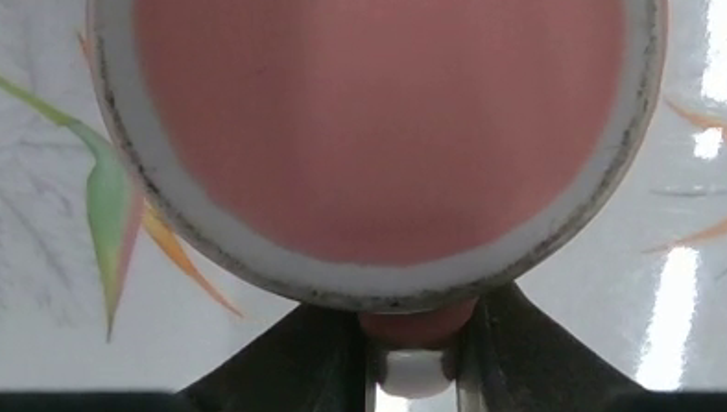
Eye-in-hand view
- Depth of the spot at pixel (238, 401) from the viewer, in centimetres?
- 7.7cm
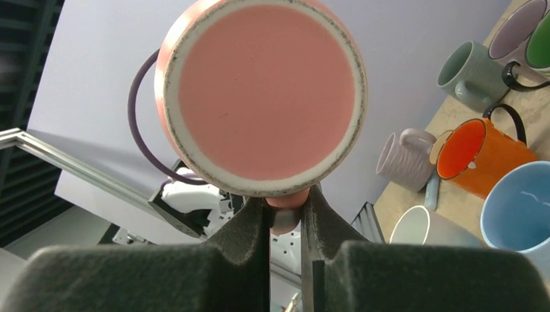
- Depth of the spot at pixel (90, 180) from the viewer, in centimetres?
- 92.0cm
